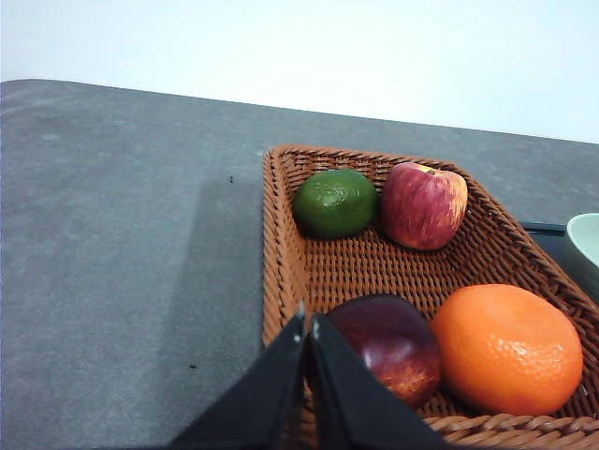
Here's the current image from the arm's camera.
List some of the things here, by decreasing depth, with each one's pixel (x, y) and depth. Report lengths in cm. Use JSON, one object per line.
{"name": "dark flat tray", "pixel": [550, 237], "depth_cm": 45.5}
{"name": "brown wicker basket", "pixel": [489, 246], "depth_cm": 33.8}
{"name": "red apple", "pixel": [423, 207], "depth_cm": 33.7}
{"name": "orange fruit", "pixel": [504, 348], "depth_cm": 21.1}
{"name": "red apple", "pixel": [390, 336], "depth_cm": 20.0}

